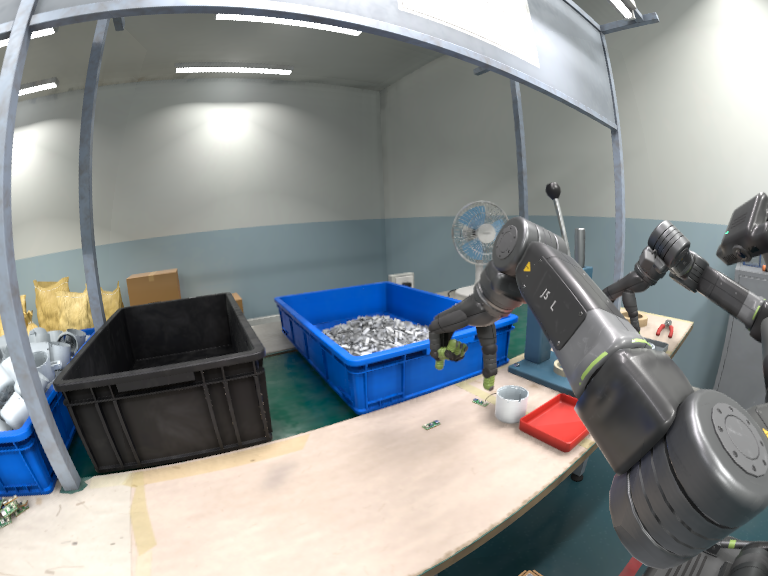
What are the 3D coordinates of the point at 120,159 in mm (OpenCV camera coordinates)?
(-2653, -1294, 2671)

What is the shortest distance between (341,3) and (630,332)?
0.585 metres

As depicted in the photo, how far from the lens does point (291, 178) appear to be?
3.685 meters

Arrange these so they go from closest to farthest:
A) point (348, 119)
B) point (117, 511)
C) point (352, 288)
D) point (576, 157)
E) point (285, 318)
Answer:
1. point (117, 511)
2. point (285, 318)
3. point (352, 288)
4. point (576, 157)
5. point (348, 119)

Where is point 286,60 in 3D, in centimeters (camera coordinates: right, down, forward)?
(-97.9, -228.5, 292.0)

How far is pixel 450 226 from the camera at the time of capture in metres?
3.372

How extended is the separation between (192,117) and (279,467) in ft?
12.317

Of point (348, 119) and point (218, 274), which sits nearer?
point (218, 274)

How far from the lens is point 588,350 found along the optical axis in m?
0.226

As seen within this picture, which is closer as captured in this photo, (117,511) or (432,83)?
(117,511)

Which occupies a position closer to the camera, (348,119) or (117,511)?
(117,511)

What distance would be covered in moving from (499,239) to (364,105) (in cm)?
424.5

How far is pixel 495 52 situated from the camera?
1.990ft

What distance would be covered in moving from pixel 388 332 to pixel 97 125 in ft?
12.329

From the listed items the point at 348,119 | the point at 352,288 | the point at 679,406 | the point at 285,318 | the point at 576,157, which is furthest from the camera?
the point at 348,119

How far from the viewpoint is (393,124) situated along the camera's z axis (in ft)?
12.861

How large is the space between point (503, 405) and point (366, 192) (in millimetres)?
3942

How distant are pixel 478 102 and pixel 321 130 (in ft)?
6.151

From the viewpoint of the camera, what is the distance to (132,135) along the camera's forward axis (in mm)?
2688

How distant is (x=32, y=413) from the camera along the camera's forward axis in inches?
10.79

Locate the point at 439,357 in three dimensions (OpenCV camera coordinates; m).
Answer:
(0.082, 0.102, 0.504)

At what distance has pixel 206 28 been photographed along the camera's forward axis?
2.028 metres

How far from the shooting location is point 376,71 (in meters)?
3.408
